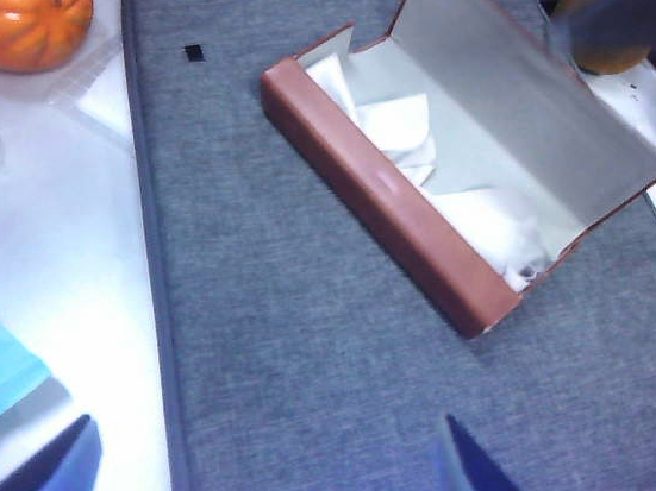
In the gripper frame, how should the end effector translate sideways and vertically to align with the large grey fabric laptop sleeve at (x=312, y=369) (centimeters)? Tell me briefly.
Move 0.6 centimeters to the right and 9.8 centimeters down.

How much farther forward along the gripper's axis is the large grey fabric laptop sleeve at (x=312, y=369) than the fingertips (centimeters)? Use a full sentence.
Ignoring sideways offset, the large grey fabric laptop sleeve at (x=312, y=369) is ahead of the fingertips along the approach axis by 10.9 centimeters.

